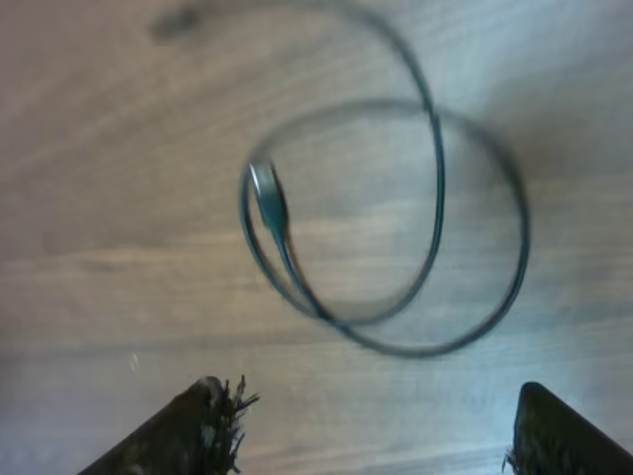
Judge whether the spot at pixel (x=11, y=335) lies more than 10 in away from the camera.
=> Yes
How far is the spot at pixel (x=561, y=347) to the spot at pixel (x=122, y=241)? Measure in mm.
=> 301 mm
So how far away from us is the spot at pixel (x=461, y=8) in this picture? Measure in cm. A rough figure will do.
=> 25 cm
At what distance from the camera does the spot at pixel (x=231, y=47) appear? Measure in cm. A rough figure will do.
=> 30 cm
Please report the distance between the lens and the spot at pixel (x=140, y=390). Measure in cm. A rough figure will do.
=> 41 cm
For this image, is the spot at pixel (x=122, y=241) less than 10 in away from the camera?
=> No
